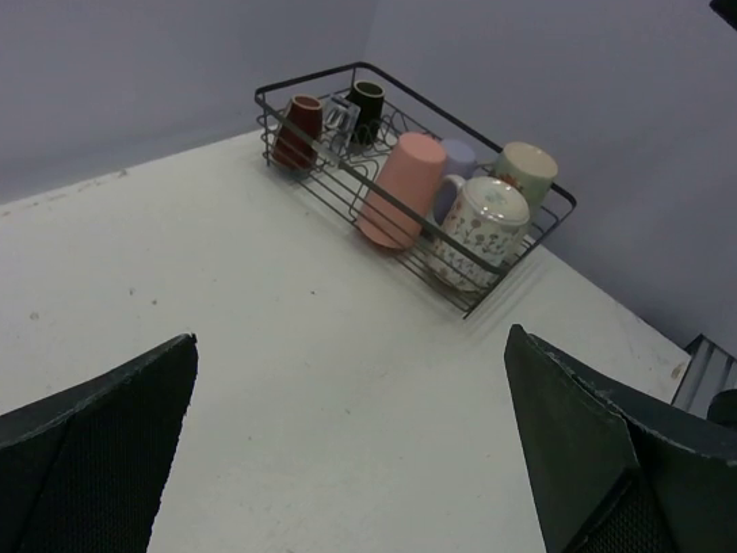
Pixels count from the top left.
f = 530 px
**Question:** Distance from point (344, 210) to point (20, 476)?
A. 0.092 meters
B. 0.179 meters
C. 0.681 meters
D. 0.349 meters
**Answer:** C. 0.681 meters

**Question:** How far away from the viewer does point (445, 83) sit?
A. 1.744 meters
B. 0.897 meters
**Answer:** B. 0.897 meters

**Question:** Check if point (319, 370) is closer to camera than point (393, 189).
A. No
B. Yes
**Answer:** B. Yes

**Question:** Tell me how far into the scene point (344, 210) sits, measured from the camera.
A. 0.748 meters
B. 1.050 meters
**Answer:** A. 0.748 meters

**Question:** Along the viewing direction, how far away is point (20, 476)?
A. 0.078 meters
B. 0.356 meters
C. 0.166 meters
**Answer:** A. 0.078 meters

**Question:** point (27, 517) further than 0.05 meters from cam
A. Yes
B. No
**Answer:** A. Yes

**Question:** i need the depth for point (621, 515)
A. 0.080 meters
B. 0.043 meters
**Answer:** A. 0.080 meters

